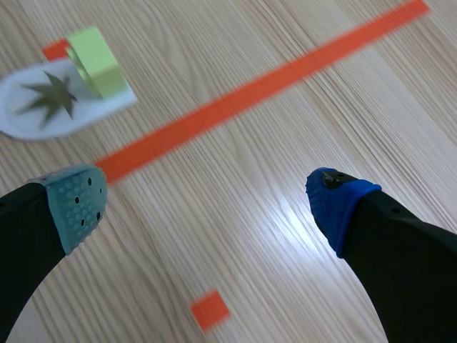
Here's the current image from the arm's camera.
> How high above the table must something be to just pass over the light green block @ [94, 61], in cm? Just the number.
3.6
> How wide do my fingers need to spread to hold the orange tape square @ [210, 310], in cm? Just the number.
2.0
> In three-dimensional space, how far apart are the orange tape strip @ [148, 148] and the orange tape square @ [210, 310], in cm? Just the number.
11.8
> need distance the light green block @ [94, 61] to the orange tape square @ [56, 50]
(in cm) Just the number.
6.3
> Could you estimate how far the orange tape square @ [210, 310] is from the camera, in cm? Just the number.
17.9
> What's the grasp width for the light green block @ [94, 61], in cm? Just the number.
2.5
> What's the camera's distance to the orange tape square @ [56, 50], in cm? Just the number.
21.3
